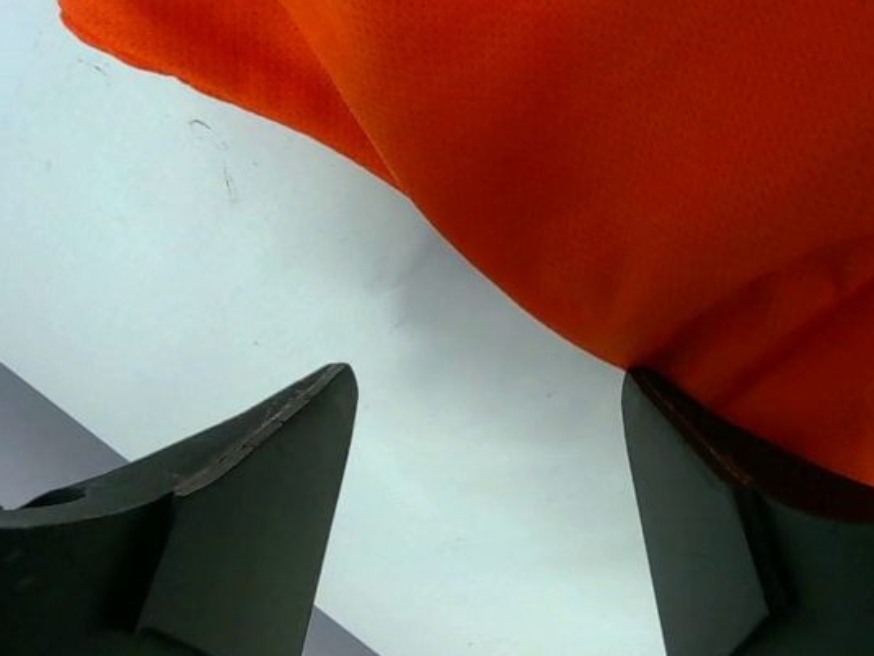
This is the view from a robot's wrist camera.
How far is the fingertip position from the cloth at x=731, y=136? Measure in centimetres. approx. 7.7 cm
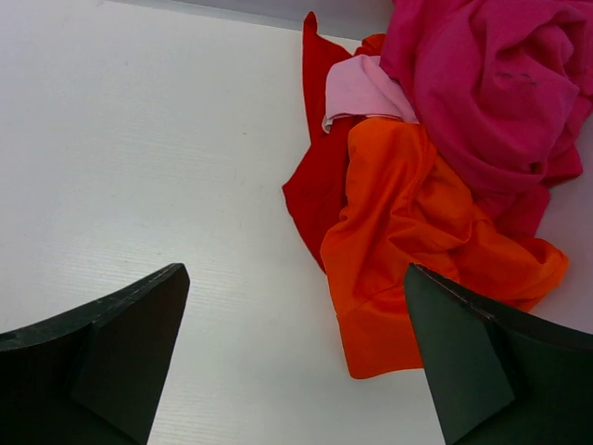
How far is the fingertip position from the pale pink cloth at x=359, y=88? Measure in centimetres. approx. 28.6 cm
